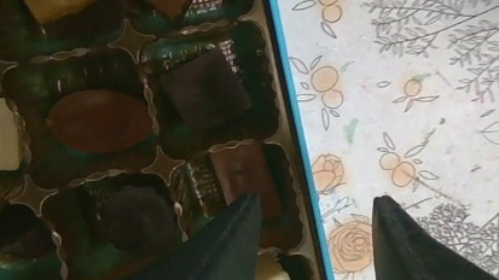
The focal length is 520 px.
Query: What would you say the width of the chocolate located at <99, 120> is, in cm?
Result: 2.3 cm
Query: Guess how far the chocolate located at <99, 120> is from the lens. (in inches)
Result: 7.3 in
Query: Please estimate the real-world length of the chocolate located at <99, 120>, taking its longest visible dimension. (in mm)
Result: 36 mm
